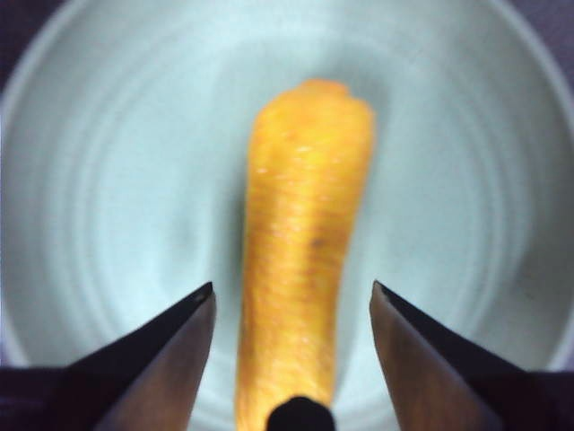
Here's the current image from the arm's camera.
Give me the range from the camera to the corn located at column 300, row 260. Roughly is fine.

12 centimetres.

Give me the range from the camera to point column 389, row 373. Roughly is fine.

11 centimetres.

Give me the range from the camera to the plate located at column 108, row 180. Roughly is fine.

15 centimetres.

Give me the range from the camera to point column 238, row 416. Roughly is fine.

13 centimetres.

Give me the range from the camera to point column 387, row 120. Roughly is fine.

15 centimetres.

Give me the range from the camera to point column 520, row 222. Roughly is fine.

15 centimetres.

